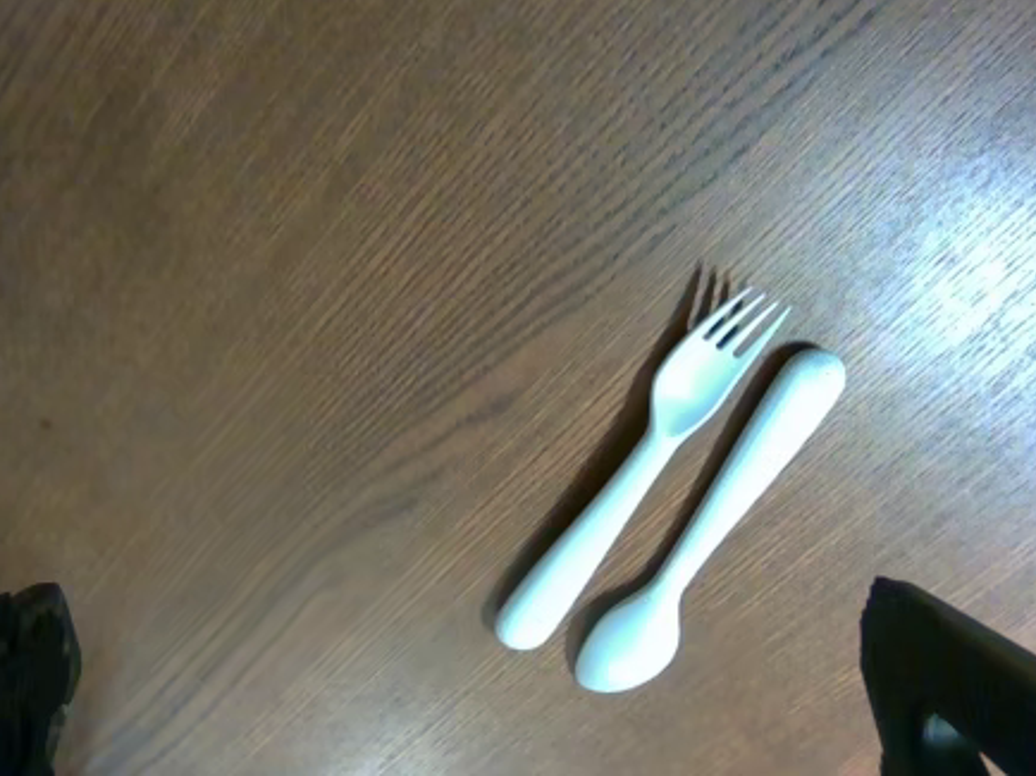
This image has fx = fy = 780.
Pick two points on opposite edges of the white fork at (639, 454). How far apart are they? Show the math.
True size ≈ 15.5 cm
Edges: (501, 641), (757, 296)
Size in pixels = √((757 − 501)² + (641 − 296)²) = 430 px
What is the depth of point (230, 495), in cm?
27.8
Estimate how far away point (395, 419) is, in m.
0.267
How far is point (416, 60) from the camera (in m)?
0.227
